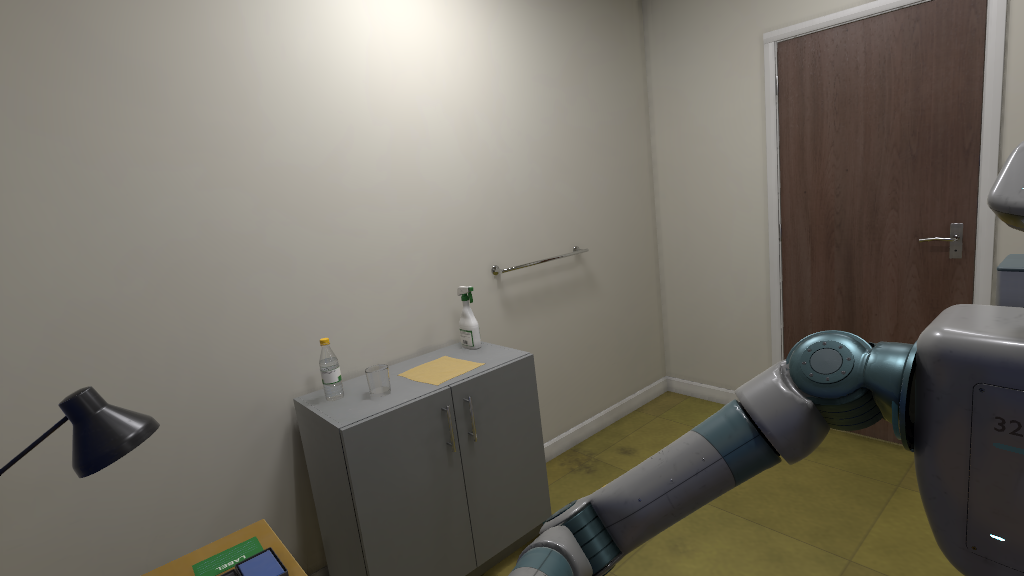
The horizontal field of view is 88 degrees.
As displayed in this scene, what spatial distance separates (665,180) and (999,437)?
2835mm

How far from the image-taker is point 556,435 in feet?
9.42

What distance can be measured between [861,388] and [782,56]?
2.50 metres

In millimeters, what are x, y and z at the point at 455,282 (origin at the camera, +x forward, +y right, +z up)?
(2370, -253, 25)

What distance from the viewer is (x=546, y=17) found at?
2.62 metres

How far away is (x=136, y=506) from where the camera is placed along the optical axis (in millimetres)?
1640

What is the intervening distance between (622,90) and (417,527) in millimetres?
2503

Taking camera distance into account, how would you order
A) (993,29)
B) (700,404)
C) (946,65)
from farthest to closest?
(700,404) → (946,65) → (993,29)

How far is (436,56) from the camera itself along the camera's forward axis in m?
2.23

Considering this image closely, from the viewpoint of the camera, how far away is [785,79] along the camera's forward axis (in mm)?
2622

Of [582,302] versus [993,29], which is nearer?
[993,29]

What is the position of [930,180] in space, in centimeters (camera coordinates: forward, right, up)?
(228.1, 180.2, 46.3)

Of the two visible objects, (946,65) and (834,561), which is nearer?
(834,561)

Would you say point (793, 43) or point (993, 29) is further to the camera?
point (793, 43)

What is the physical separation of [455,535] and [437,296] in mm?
953

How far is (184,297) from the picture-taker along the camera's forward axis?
66.42 inches

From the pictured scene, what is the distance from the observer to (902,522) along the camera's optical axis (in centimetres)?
206.1

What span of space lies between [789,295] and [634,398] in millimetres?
1075

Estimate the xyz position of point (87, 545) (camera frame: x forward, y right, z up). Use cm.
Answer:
(156.7, -125.5, -76.2)

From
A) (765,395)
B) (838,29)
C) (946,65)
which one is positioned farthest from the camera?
(838,29)

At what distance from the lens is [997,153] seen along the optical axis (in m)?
2.09

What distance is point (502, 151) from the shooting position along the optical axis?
2.50m

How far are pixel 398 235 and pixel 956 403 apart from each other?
74.12 inches
